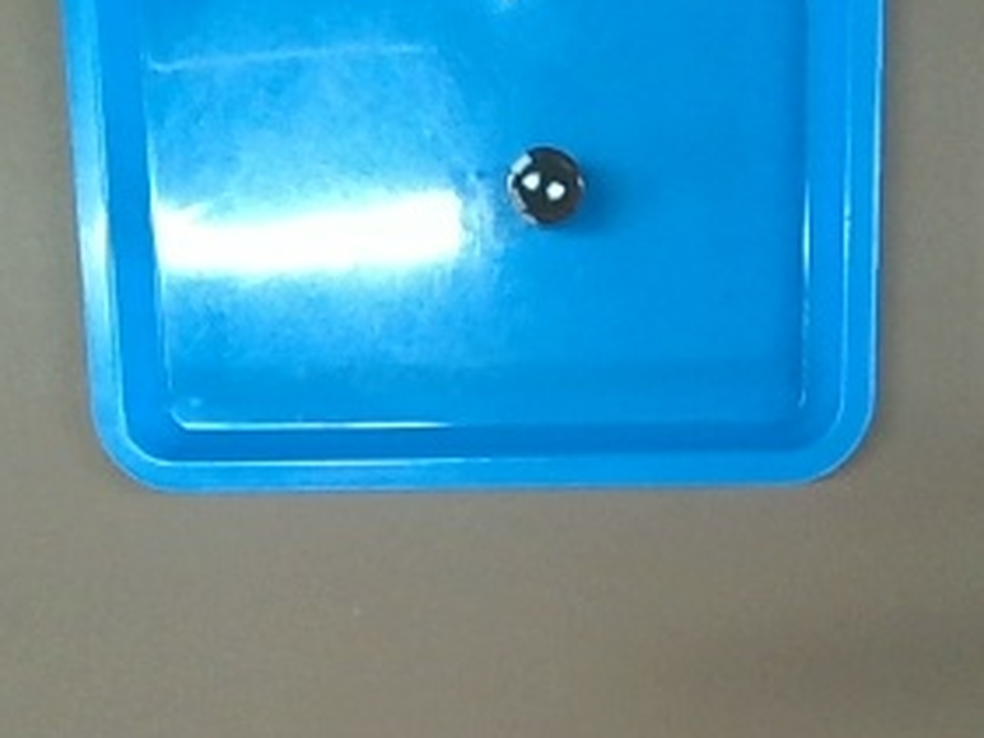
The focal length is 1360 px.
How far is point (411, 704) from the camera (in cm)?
62.8
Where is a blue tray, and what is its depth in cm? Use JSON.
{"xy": [351, 43], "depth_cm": 57.5}
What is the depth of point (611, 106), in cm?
57.9
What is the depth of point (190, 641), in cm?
62.4
